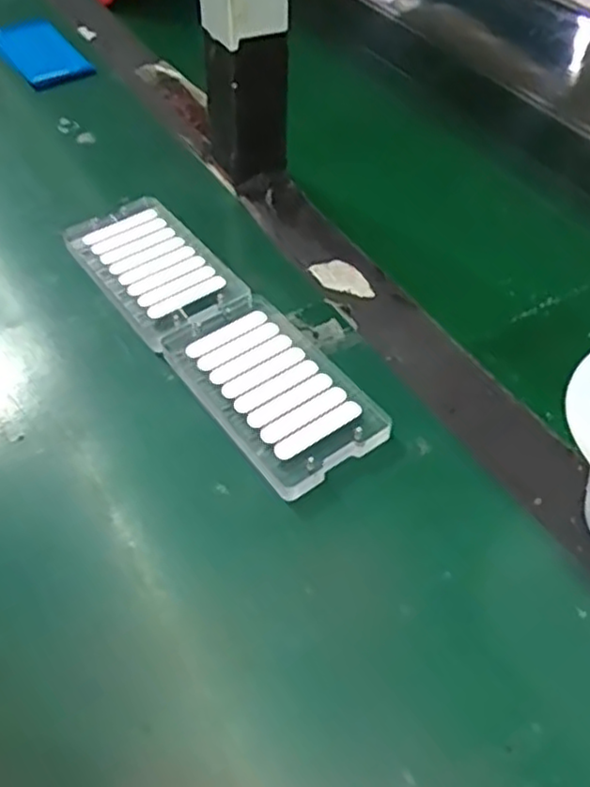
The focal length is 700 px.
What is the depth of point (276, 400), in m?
0.37
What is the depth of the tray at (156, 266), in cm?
44.2
